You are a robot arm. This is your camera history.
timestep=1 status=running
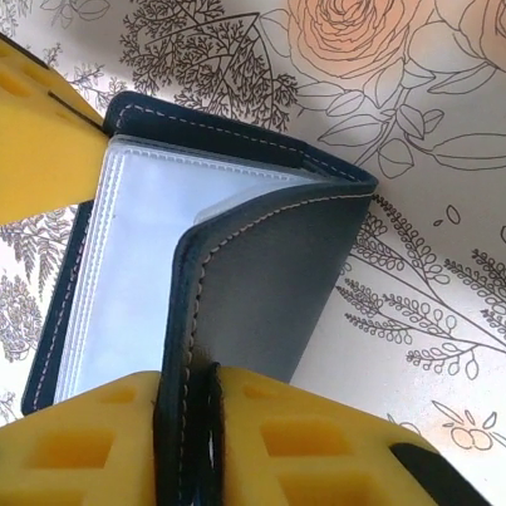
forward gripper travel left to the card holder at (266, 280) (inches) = 0.4
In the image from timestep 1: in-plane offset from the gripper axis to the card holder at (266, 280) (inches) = right by 0.6; up by 0.7
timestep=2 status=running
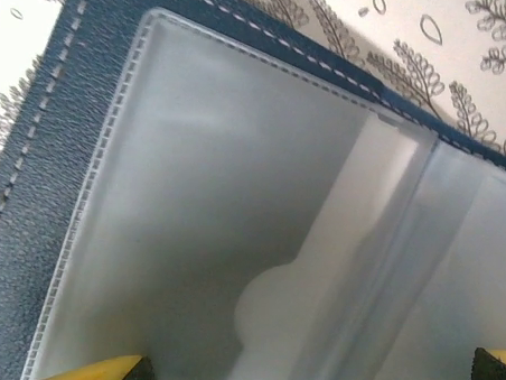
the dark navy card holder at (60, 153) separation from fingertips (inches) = 2.9
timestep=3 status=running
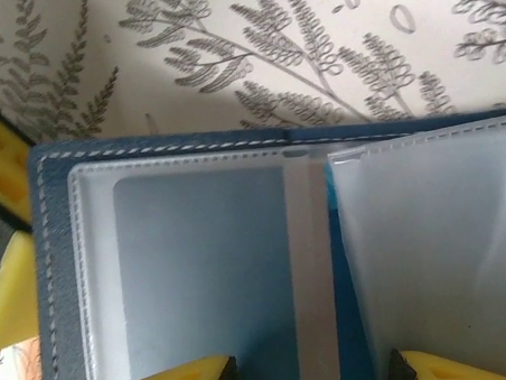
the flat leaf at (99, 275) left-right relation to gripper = left
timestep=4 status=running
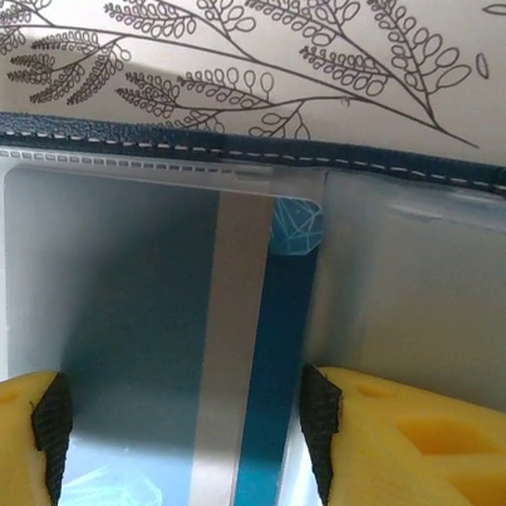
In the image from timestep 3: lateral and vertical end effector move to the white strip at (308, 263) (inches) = left by 0.0; up by 0.8
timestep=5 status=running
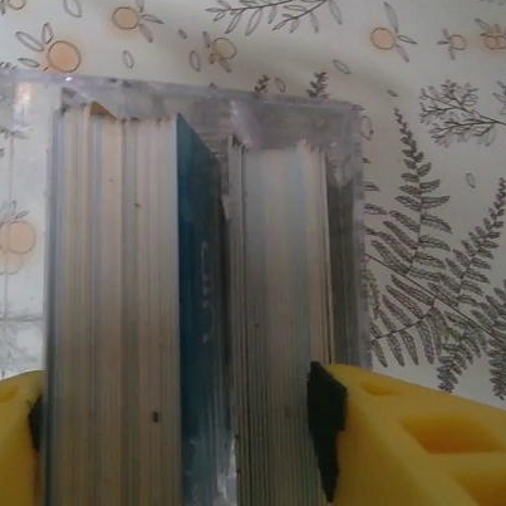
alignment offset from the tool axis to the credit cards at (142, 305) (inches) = left by 0.3; up by 0.8
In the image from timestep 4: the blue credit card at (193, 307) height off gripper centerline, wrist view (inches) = up by 0.8
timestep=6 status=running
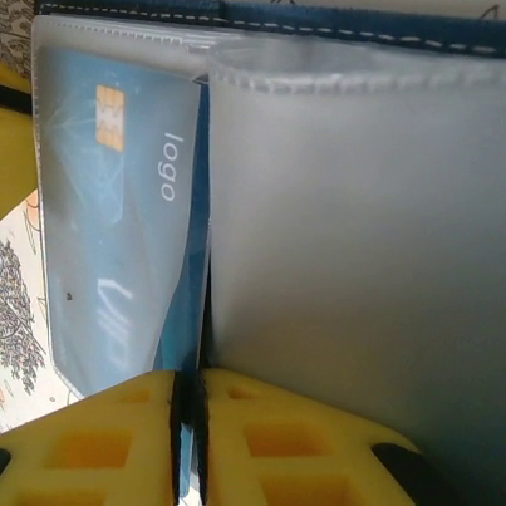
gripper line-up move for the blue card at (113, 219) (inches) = left by 0.6; up by 1.1
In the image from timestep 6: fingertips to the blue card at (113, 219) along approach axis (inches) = 0.7
